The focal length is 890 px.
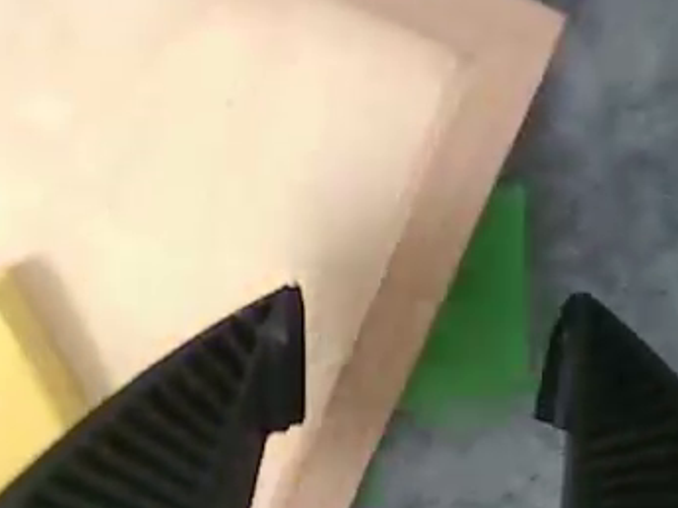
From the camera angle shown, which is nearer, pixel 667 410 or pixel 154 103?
pixel 667 410

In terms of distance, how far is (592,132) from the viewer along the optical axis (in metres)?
0.139

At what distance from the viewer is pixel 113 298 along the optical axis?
0.142m

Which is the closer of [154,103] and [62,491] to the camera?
[62,491]

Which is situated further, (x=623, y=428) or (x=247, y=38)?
(x=247, y=38)

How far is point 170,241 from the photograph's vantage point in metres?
0.139

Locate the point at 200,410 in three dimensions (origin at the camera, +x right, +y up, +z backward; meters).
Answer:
(-0.015, -0.017, -0.102)

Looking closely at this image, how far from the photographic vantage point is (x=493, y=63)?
4.91 inches

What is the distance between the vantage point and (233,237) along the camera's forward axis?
14.0cm

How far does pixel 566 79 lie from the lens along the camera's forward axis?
137mm

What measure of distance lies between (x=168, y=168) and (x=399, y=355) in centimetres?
4.5

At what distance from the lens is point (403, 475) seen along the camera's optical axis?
0.157 metres

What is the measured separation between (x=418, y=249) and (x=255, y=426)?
3.8 cm

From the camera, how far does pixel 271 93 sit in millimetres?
134

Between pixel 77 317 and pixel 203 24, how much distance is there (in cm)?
5.0

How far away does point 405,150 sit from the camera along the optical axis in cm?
13.8

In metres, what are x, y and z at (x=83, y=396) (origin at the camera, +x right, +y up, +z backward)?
(-0.041, -0.023, -0.146)

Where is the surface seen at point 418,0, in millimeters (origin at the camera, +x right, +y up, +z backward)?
(11, 35, -121)

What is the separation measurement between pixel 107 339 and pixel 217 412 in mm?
47

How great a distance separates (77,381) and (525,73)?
0.277 ft
